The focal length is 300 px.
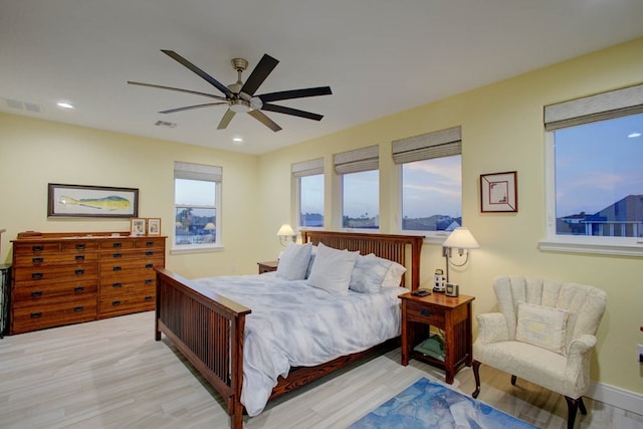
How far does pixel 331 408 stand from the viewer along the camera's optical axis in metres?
2.22

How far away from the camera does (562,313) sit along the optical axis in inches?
88.9

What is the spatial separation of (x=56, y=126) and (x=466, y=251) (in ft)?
17.6

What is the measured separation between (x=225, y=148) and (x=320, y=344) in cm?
417

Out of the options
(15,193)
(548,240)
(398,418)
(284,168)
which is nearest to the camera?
(398,418)

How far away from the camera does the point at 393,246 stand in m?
3.56

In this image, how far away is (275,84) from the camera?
2896 mm

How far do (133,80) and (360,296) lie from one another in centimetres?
293

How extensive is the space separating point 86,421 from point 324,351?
5.51ft

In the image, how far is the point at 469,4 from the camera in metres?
1.84

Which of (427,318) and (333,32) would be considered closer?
(333,32)

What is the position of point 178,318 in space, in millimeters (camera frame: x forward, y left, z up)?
(2928, 1376, -1005)

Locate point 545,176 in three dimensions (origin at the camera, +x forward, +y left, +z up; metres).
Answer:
(2.60, -1.91, 0.33)

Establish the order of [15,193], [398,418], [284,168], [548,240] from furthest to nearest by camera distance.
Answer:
[284,168], [15,193], [548,240], [398,418]

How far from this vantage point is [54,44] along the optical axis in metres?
2.28

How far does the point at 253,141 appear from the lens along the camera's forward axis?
498cm

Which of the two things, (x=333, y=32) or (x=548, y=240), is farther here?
(x=548, y=240)

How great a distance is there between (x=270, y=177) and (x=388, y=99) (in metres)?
3.04

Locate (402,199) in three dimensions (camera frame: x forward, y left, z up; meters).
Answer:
(3.78, -1.00, 0.19)

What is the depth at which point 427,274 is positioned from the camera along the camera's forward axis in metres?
3.37

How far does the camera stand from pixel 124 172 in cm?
463

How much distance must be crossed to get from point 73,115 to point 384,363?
182 inches

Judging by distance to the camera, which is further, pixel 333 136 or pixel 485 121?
pixel 333 136
